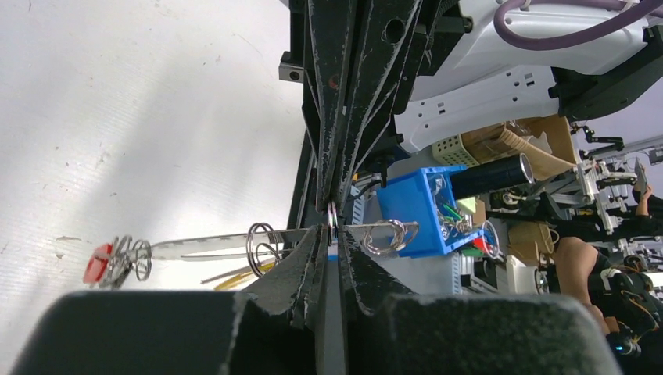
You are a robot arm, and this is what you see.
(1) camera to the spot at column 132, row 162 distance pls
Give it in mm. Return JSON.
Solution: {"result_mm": 360}
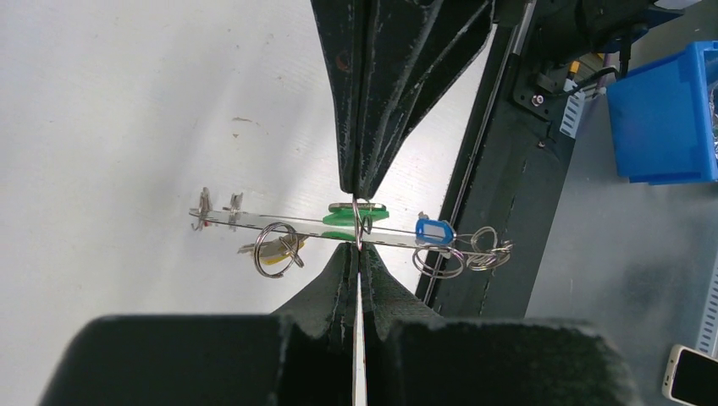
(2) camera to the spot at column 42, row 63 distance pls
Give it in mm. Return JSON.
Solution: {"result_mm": 303}
